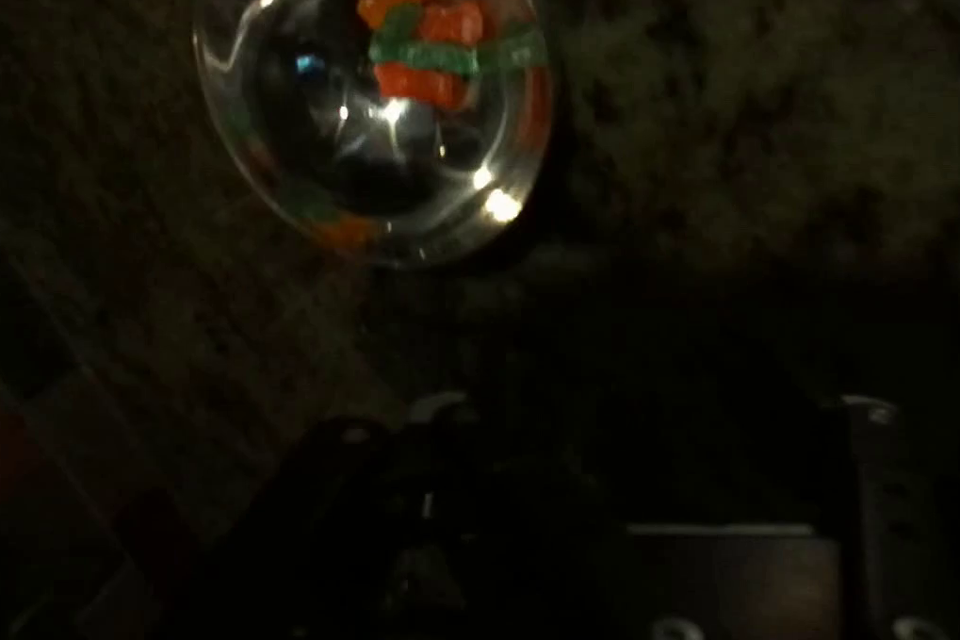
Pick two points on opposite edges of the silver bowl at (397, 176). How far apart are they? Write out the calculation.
True size: about 14.3 cm
Edge pixels: (196, 2), (520, 210)
Size in the image = sqrt((520 - 196)^2 + (210 - 2)^2) = 385 px
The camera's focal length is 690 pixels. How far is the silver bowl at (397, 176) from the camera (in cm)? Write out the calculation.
Depth = focal length * true size / size in the image = 690 * 14.3 / 385 = 25.6 cm
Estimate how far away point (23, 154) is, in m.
0.36
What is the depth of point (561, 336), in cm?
29.8
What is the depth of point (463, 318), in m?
0.31
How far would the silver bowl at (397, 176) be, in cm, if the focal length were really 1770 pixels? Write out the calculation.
Depth = focal length * true size / size in the image = 1770 * 14.3 / 385 = 65.7 cm
